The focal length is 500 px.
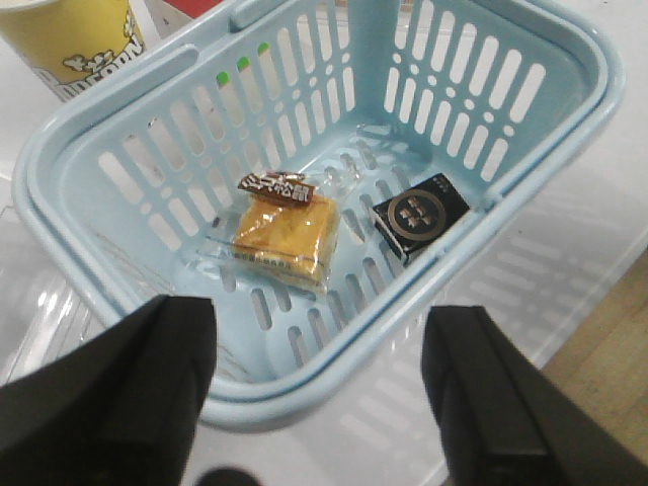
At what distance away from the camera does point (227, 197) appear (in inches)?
17.15

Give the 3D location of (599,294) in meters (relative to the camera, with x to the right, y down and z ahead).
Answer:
(0.226, 0.061, 0.411)

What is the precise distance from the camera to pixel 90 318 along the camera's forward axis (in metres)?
0.43

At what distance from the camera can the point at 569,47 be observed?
29.8 cm

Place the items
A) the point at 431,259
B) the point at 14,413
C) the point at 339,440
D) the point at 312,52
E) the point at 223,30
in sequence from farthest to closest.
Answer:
the point at 312,52 > the point at 339,440 > the point at 223,30 > the point at 431,259 > the point at 14,413

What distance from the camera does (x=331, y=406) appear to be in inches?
15.05

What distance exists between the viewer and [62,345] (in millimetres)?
420

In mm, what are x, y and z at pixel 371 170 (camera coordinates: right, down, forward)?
(44, -48, 475)

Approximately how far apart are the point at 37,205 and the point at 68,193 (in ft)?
0.09

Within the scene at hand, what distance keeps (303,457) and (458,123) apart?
0.990ft

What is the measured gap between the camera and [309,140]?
0.47 metres

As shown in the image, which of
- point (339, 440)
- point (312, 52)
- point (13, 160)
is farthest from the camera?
point (13, 160)

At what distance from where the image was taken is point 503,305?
411mm

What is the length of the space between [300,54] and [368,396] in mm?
270

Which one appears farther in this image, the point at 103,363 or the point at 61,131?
the point at 61,131

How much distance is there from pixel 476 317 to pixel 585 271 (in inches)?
14.42

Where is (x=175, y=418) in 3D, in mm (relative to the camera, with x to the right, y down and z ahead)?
(-24, 32, 82)

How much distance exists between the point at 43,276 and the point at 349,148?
307 millimetres

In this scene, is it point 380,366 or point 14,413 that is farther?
point 380,366

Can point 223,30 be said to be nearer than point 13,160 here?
Yes

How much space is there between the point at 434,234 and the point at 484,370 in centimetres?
32.6

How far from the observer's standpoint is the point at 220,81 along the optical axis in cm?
34.9

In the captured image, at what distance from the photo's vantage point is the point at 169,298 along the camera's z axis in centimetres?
11.3
